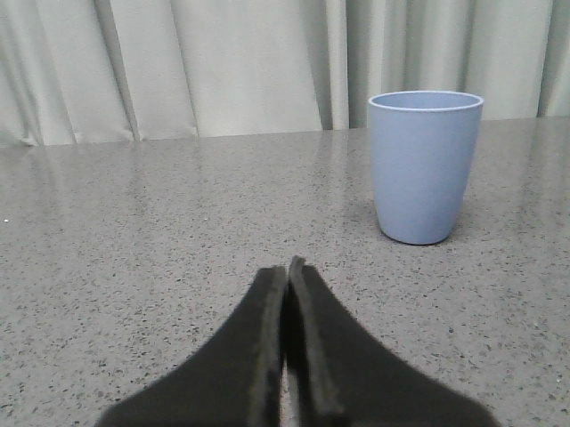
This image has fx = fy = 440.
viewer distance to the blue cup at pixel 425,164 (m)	0.295
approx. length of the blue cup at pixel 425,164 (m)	0.121
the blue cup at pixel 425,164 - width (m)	0.069
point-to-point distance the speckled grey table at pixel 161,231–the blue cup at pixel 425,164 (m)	0.220
